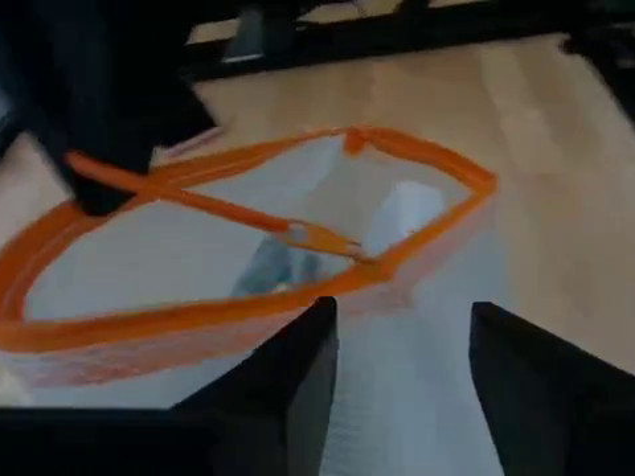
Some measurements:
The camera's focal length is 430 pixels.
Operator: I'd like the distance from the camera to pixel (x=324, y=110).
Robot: 20.0 inches
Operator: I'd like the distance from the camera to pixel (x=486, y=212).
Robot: 14.3 inches
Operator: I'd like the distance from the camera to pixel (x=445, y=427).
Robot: 10.0 inches
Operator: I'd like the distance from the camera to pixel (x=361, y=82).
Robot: 20.9 inches
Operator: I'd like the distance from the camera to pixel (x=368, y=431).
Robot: 10.3 inches
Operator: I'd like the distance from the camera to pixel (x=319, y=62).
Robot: 22.9 inches
